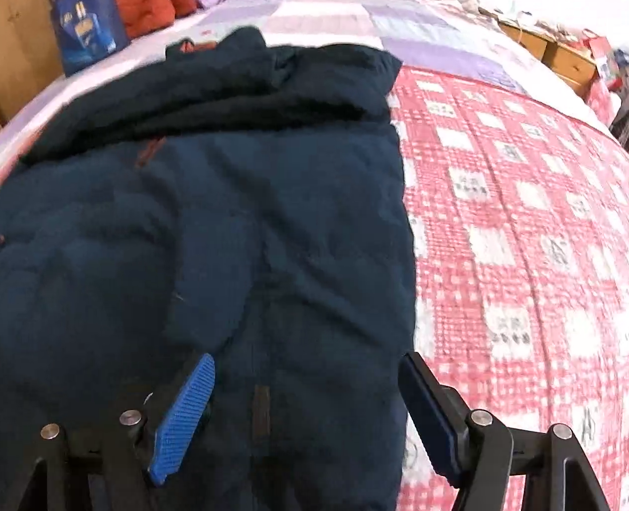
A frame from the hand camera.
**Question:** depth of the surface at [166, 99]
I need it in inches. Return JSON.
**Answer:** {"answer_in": 11.0}

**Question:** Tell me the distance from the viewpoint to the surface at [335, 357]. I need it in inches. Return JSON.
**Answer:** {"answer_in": 5.7}

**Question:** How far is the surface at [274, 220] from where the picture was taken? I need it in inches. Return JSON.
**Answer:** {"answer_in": 7.8}

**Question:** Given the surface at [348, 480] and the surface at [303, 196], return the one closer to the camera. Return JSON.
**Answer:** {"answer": "surface at [348, 480]"}

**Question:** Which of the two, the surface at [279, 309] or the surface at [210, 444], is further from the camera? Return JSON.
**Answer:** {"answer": "surface at [279, 309]"}

